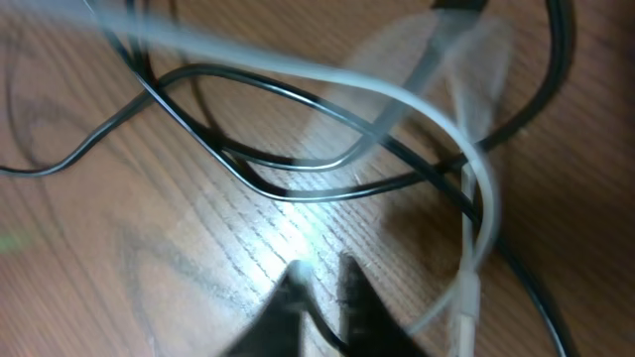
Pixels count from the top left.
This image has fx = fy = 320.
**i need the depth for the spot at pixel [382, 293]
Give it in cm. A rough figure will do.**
Around 13 centimeters

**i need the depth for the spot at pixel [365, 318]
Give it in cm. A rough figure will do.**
Around 6 centimeters

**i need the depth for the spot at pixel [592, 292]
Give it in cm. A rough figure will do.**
Around 11 centimeters

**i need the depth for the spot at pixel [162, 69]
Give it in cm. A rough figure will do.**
Around 16 centimeters

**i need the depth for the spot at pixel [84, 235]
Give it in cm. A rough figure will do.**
Around 19 centimeters

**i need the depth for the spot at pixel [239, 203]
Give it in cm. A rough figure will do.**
Around 15 centimeters

